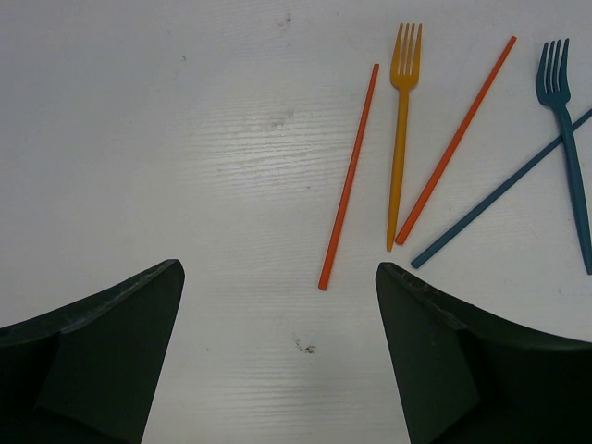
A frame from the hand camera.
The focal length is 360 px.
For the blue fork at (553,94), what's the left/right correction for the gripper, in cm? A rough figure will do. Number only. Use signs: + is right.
+21
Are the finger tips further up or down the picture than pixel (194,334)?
up
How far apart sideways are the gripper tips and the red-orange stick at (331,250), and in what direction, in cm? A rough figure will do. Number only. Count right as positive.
+4
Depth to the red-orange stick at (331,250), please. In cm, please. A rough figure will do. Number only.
29
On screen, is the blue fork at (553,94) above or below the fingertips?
above
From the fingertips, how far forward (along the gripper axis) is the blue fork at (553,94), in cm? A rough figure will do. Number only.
17
